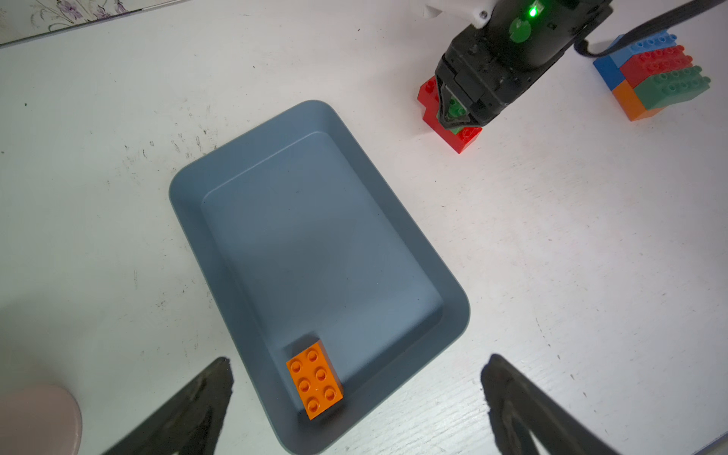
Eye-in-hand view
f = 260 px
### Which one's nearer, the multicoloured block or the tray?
the tray

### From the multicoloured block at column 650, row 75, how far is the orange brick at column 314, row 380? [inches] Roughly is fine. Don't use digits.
nineteen inches

